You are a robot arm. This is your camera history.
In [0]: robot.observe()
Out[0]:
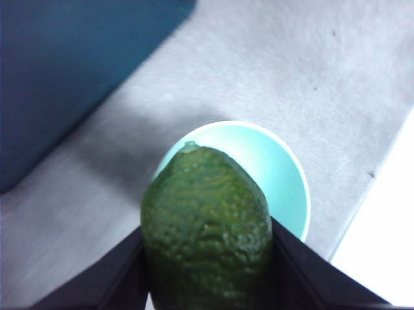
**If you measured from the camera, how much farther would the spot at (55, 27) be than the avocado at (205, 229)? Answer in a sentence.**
The depth gap between the avocado at (205, 229) and the farther spot at (55, 27) is 18 cm.

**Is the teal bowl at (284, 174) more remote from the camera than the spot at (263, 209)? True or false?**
true

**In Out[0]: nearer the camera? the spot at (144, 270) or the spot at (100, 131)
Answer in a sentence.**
Between the spot at (144, 270) and the spot at (100, 131), the lens is nearest to the spot at (144, 270).

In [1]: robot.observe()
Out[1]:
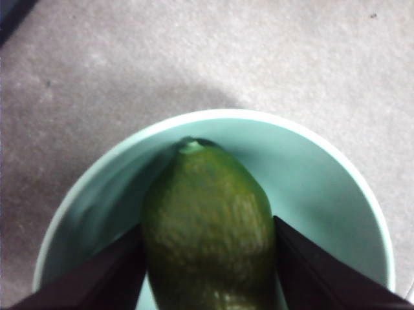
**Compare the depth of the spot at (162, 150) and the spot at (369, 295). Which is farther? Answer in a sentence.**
Ranking the spot at (162, 150) and the spot at (369, 295) by depth, the farther comes out as the spot at (162, 150).

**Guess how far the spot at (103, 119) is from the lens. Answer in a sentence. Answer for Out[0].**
The distance between the camera and the spot at (103, 119) comes out to 26 cm.

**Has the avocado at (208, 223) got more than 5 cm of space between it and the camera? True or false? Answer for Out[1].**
true

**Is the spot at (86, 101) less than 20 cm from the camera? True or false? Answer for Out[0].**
false

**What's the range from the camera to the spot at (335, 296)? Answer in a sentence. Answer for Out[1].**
Relative to the camera, the spot at (335, 296) sits at a depth of 7 cm.

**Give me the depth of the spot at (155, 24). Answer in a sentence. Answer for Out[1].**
The range from the camera to the spot at (155, 24) is 15 cm.

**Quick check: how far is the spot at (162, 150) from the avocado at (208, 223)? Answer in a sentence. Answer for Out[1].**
From the spot at (162, 150) to the avocado at (208, 223) it is 4 cm.

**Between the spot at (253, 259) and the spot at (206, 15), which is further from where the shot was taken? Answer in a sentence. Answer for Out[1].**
Looking at the spot at (206, 15) and the spot at (253, 259), the one further back is the spot at (206, 15).

